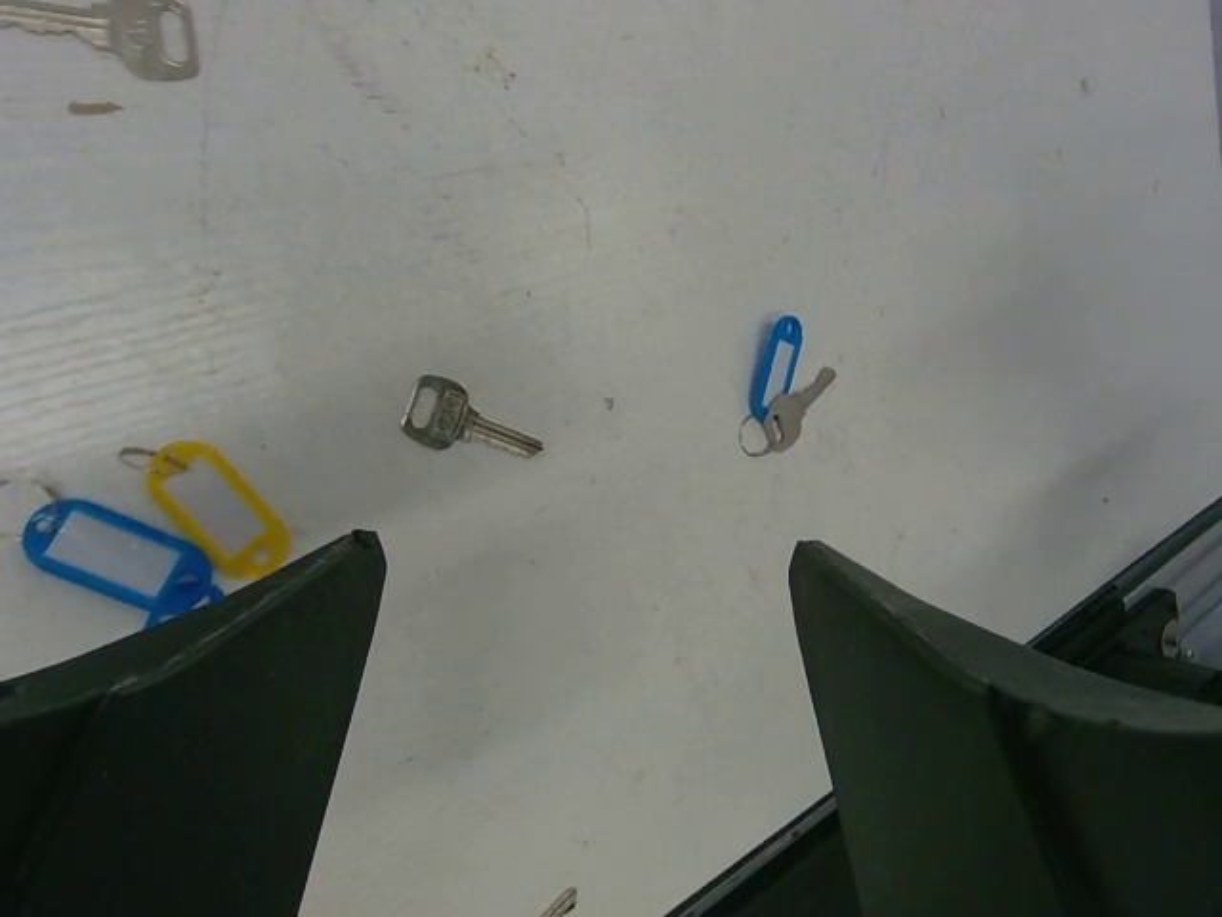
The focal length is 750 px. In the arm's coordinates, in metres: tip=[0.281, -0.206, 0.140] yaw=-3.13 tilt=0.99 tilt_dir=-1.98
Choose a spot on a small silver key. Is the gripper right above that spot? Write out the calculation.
Small silver key: at (440, 415)
Spot straight below the gripper: (402, 510)
Gap right in the picture: about 0.012 m
Gap up in the picture: about 0.033 m
Picture right, in the arm's axes = (cos(yaw), sin(yaw)) = (cos(-3.13), sin(-3.13)) = (-1.000, -0.012)
Picture up, in the arm's axes = (-sin(yaw), cos(yaw)) = (0.012, -1.000)
Move = gap right * picture right + gap up * picture up = 0.012 * (-1.000, -0.012) + 0.033 * (0.012, -1.000) = (-0.012, -0.033) m
Target = tip + move = (0.281, -0.206) + (-0.012, -0.033) = (0.269, -0.239) m
Length of the move = sqrt((-0.012)^2 + (-0.033)^2) = 0.035 m
Lined up (within 0.02 m)? 0.035 >= 0.02, so no
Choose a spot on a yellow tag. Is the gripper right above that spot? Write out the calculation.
Yellow tag: at (201, 491)
Spot straight below the gripper: (402, 510)
Gap right in the picture: about -0.062 m
Gap up in the picture: about 0.008 m
Picture right, in the arm's axes = (cos(yaw), sin(yaw)) = (cos(-3.13), sin(-3.13)) = (-1.000, -0.012)
Picture up, in the arm's axes = (-sin(yaw), cos(yaw)) = (0.012, -1.000)
Move = gap right * picture right + gap up * picture up = -0.062 * (-1.000, -0.012) + 0.008 * (0.012, -1.000) = (0.062, -0.007) m
Target = tip + move = (0.281, -0.206) + (0.062, -0.007) = (0.343, -0.213) m
Length of the move = sqrt(0.062^2 + (-0.007)^2) = 0.062 m
Lined up (within 0.02 m)? 0.062 >= 0.02, so no
